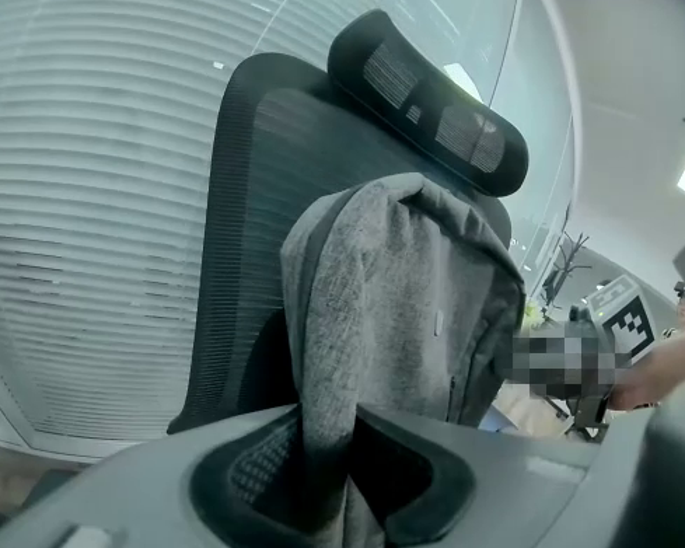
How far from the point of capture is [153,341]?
292 mm

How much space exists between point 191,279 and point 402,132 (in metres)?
0.411

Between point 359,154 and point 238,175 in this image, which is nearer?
point 238,175

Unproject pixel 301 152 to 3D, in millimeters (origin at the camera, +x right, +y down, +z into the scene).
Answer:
(-48, -154, 249)

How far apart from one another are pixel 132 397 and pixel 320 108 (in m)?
0.574

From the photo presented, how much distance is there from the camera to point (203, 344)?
216 mm

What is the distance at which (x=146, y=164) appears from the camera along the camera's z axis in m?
0.214

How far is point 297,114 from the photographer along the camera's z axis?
0.752 ft

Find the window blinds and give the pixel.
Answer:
(55, 229)

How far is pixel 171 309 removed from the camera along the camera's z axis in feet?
0.996

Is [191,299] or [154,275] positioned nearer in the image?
[154,275]

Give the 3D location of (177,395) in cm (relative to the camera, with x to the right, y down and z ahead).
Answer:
(-32.6, 23.3, 30.0)

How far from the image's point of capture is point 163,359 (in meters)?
0.301

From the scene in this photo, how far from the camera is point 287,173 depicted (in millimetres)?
249

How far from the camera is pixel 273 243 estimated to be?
0.252m

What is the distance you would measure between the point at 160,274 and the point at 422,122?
0.477 m

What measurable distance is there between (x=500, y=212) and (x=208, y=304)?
0.528 meters

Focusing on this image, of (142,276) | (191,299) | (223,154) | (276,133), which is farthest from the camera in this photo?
(191,299)
